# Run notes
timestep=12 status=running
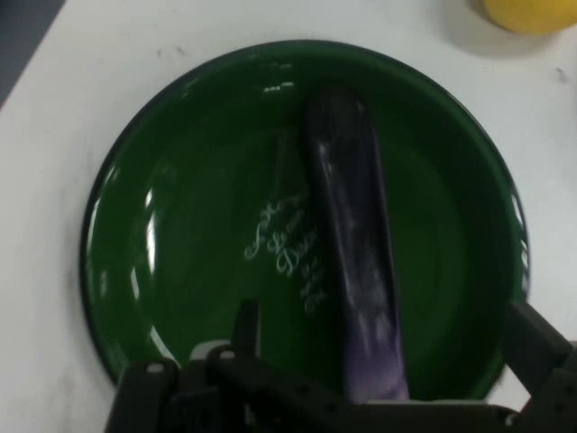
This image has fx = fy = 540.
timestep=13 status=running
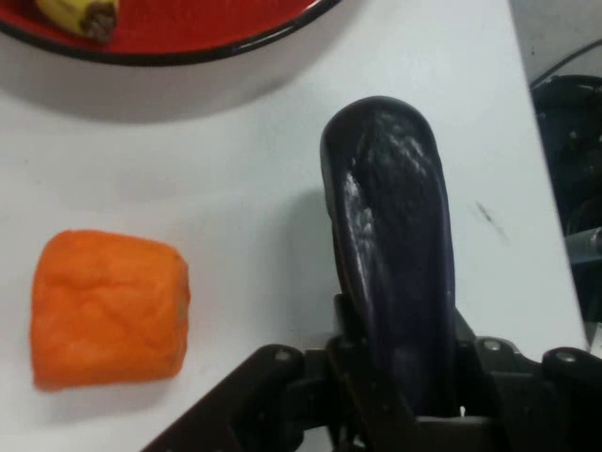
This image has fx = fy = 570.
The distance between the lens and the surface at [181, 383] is 234 millimetres.
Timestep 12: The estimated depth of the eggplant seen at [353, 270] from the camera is 275 millimetres.
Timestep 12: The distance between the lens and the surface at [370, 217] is 282 millimetres.
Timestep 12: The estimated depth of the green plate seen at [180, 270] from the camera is 298 millimetres.
